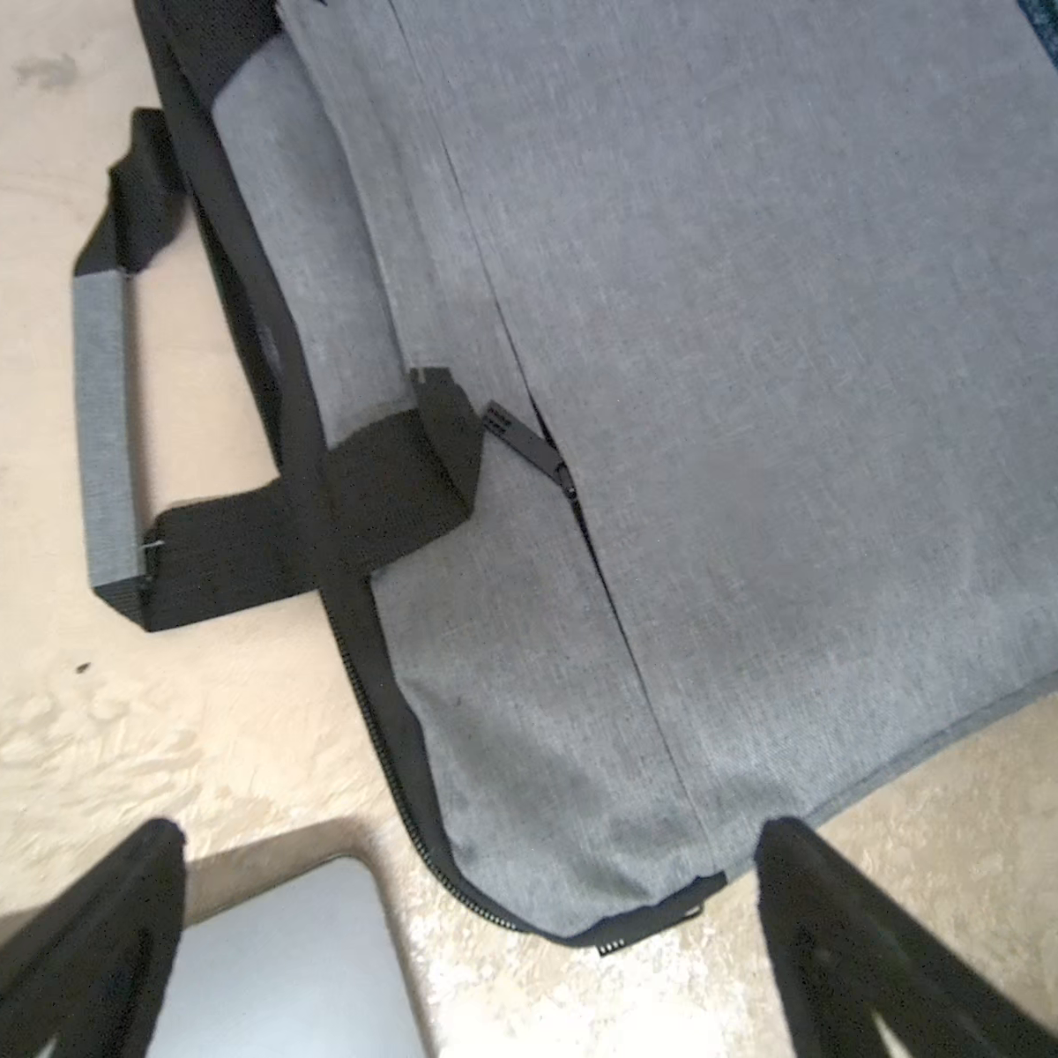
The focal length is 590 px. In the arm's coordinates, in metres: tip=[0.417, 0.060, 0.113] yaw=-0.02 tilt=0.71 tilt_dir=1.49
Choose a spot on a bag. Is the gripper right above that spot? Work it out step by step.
Bag: at (867, 460)
Going straight down, the gripper lands at: (463, 791)
Error right in the image ≈ 0.127 m
Error up in the image ≈ 0.092 m
Image right, in the arm's axes = (cos(yaw), sin(yaw)) = (cos(-0.02), sin(-0.02)) = (1.000, -0.020)
Image up, in the arm's axes = (-sin(yaw), cos(yaw)) = (0.020, 1.000)
Move = error right × image right + error up × image up = 0.127 × (1.000, -0.020) + 0.092 × (0.020, 1.000) = (0.129, 0.089) m
Goal = tip + move = (0.417, 0.060) + (0.129, 0.089) = (0.546, 0.149) m
Distance to move = √(0.129² + 0.089²) = 0.157 m
Lined up (within 0.02 m)? 0.157 ≥ 0.02, so no
